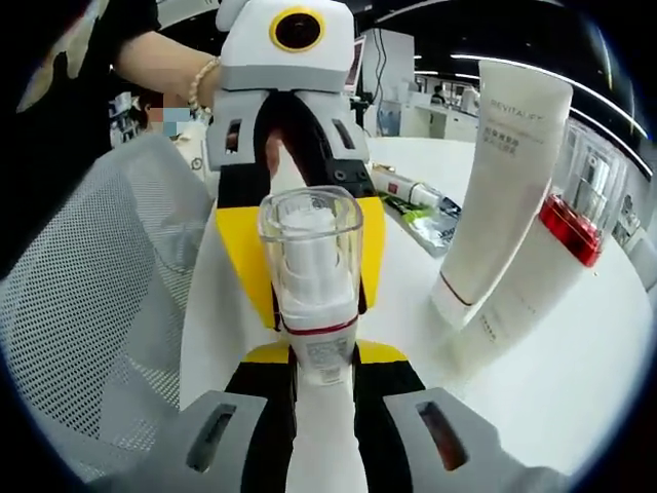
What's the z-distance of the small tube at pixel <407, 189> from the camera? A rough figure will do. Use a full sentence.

From the viewpoint of this photo, the small tube at pixel <407, 189> is 28 cm away.

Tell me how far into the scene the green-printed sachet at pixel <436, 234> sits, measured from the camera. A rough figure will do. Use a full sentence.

In this image, the depth of the green-printed sachet at pixel <436, 234> is roughly 24 cm.

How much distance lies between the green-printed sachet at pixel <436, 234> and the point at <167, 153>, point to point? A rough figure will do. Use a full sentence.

The green-printed sachet at pixel <436, 234> and the point at <167, 153> are 42 cm apart.

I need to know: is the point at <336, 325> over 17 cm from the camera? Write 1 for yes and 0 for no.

0

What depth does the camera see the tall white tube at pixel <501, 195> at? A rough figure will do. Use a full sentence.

Seen from the camera, the tall white tube at pixel <501, 195> lies at a depth of 9 cm.

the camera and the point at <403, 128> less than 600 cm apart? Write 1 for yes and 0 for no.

1

